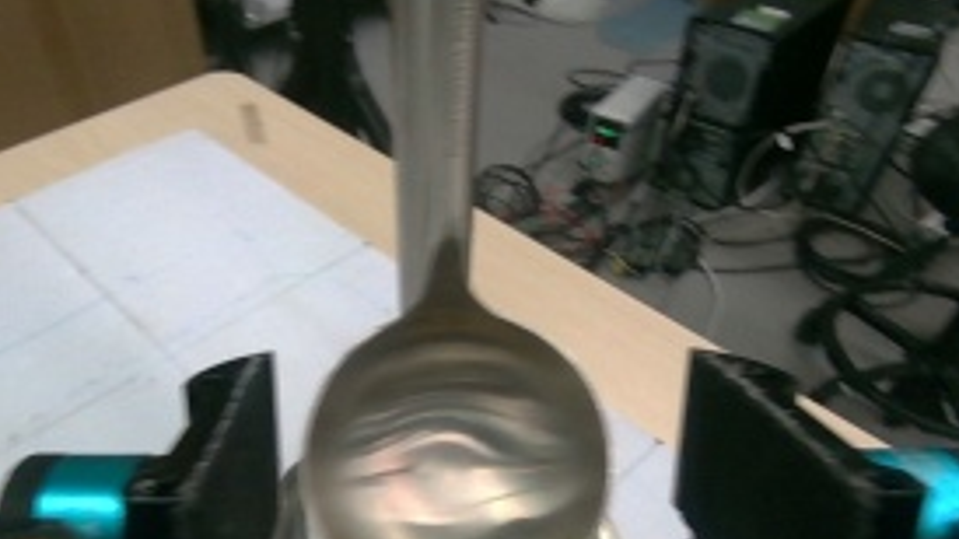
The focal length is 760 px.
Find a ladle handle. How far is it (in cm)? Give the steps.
Position in the image: (442, 127)
Endpoints: (400, 134), (474, 134)
Size in the image = 474 - 400 = 74 px
Physical size ~ 1.5 cm
Distance = focal length * physical size / size in the image = 760 * 1.5 / 74 = 15.4 cm
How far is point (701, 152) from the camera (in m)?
1.519
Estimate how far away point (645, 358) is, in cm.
37.3
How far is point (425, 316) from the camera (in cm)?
18.3
